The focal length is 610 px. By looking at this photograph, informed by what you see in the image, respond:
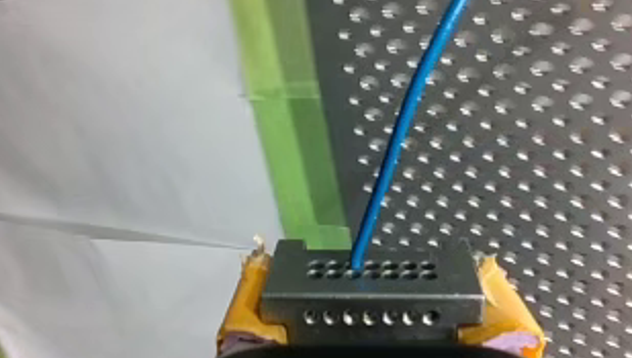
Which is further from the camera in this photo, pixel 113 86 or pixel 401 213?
pixel 113 86

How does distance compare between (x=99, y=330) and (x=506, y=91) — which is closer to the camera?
(x=506, y=91)

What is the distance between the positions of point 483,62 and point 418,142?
63 mm

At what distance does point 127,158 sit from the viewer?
1.576 ft

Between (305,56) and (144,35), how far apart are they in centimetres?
11.8

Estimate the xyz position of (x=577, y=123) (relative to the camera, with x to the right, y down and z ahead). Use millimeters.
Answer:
(144, -31, 331)

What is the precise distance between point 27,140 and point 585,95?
0.42 metres

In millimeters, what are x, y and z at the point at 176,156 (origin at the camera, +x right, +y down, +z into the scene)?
(-101, -16, 458)

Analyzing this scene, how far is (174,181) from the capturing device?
0.47m

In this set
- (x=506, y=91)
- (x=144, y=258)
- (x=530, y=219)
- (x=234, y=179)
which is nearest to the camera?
(x=506, y=91)

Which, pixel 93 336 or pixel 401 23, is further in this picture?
pixel 93 336

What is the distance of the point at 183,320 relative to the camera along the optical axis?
1.779ft

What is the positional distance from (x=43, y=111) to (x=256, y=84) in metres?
0.20

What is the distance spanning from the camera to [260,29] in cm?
38.5

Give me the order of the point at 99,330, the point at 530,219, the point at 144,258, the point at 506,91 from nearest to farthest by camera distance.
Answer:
the point at 506,91
the point at 530,219
the point at 144,258
the point at 99,330

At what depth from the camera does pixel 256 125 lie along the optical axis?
1.366 ft

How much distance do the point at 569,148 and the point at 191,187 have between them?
0.27 metres

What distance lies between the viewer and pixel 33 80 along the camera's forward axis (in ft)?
1.59

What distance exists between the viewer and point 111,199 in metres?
0.51

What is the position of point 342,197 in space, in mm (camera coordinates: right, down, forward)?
(18, 12, 413)

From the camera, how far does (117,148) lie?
48.1cm

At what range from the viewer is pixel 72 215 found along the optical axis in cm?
54.2

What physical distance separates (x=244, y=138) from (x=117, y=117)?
0.11m
